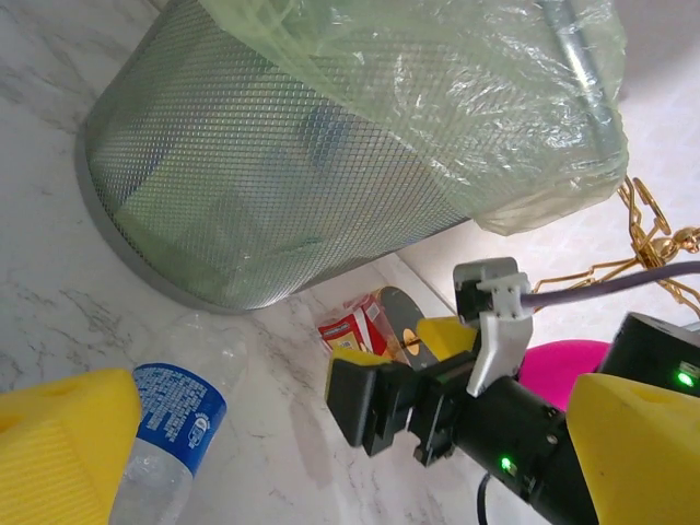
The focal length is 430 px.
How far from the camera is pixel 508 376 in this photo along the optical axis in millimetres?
272

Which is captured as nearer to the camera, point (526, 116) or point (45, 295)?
point (526, 116)

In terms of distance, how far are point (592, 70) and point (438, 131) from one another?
5.9cm

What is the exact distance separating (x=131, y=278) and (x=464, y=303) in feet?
0.719

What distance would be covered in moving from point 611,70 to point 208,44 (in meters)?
0.174

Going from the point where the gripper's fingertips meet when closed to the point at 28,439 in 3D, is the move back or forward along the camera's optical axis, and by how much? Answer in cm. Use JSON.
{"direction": "back", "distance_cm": 2.9}

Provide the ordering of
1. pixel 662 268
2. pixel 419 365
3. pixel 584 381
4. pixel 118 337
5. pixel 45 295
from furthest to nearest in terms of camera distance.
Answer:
pixel 419 365, pixel 118 337, pixel 45 295, pixel 662 268, pixel 584 381

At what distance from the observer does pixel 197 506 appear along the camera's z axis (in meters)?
0.258

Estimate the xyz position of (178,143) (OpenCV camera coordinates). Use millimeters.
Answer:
(-92, -63, 230)

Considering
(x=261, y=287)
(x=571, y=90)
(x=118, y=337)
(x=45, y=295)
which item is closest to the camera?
(x=571, y=90)

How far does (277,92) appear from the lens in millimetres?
193

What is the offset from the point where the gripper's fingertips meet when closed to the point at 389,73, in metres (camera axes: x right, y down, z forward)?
(0.015, -0.102, 0.070)

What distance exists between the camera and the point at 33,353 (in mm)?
223

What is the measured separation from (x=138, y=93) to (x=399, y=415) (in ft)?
0.798

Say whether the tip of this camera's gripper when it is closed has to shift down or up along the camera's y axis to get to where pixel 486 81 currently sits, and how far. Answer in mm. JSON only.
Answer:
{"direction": "up", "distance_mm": 96}

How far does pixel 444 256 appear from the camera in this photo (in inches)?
27.11

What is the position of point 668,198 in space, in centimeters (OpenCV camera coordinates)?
(43.7, -8.5, 57.8)

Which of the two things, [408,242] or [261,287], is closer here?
[408,242]

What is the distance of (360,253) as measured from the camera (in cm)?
27.6

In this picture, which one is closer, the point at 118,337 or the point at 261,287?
the point at 118,337

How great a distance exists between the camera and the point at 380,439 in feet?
0.869

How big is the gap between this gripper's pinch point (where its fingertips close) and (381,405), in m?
0.174

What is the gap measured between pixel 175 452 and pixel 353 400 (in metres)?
0.105

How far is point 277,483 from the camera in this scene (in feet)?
1.023

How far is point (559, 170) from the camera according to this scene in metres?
0.197

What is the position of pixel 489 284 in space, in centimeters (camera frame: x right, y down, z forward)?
(8.1, 1.4, 24.7)

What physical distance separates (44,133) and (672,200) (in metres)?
0.711
